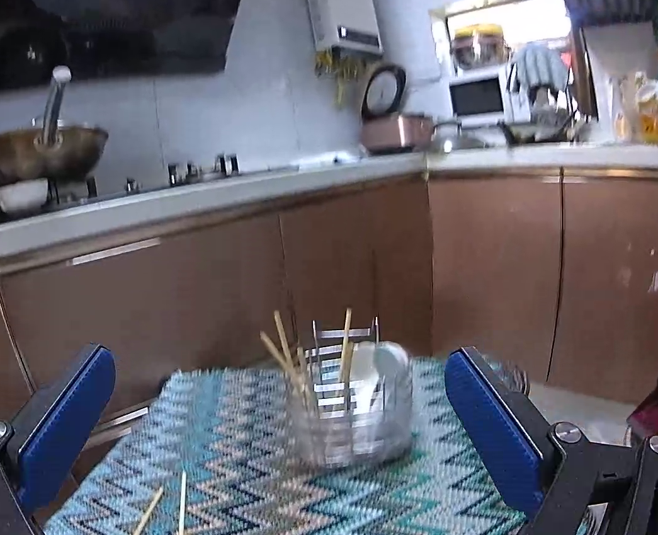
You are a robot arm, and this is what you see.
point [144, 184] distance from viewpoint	112 cm
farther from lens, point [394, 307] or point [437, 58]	point [437, 58]
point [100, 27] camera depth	77 cm
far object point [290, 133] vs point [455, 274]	point [290, 133]
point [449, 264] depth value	123 cm
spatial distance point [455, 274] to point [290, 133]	85 cm
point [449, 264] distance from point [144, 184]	102 cm
